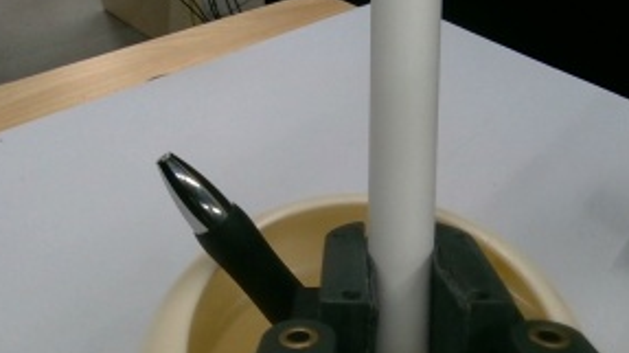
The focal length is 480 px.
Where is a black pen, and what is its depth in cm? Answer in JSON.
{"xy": [229, 237], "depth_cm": 9.7}
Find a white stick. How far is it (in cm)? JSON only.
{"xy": [413, 121], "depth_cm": 8.4}
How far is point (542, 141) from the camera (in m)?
0.33
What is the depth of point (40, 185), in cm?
26.4
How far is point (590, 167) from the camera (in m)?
0.32
